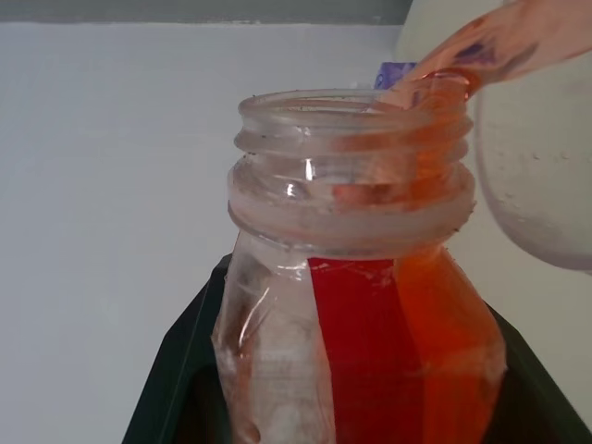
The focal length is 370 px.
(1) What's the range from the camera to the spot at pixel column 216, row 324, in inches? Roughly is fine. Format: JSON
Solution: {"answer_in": 3}
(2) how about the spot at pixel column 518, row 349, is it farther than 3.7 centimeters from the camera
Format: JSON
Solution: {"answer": true}
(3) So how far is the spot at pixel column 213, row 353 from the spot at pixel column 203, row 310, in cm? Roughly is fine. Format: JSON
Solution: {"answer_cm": 1}
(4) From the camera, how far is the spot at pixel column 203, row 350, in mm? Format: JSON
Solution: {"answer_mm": 65}
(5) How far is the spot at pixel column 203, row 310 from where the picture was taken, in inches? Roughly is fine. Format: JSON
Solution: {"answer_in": 3}
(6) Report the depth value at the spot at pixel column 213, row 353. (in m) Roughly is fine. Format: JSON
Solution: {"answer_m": 0.06}
